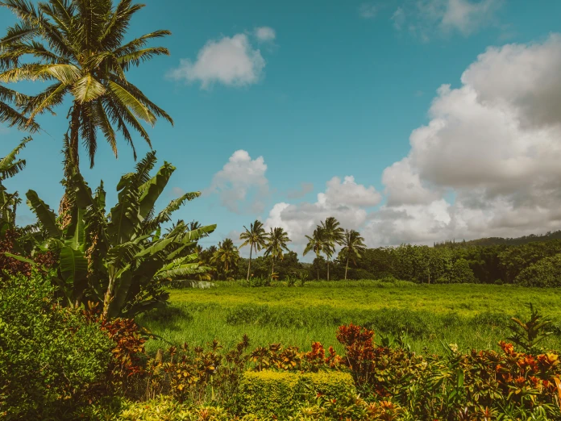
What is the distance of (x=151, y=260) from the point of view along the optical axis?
790cm

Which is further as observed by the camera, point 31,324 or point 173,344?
point 173,344

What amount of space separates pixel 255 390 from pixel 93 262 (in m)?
5.83

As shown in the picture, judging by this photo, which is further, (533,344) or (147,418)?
(533,344)

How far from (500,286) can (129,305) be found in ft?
142

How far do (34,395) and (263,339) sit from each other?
7.05 meters

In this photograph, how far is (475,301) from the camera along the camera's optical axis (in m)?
23.1

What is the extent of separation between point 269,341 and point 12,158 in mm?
8987

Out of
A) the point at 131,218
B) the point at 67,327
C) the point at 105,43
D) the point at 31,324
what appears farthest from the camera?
the point at 105,43

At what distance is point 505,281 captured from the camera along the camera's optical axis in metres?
67.6

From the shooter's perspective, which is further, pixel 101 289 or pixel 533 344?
pixel 101 289

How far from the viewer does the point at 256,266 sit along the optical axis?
240ft

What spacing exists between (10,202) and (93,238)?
3.88m

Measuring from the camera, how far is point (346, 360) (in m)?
5.30

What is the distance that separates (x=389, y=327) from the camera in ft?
37.3

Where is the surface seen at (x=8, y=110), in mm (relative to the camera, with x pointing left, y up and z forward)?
(11411, 4167, 14044)

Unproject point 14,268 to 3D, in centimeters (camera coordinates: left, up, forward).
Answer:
(481, -104, 604)

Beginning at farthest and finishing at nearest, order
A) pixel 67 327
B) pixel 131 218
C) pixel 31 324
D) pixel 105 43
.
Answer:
pixel 105 43 > pixel 131 218 > pixel 67 327 > pixel 31 324

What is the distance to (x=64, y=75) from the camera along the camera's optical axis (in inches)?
390

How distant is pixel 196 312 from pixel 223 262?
40046 millimetres

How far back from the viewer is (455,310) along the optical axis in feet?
60.7

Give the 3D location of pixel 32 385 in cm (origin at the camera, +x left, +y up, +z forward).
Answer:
(230, -163, 311)

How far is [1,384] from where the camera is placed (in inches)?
113
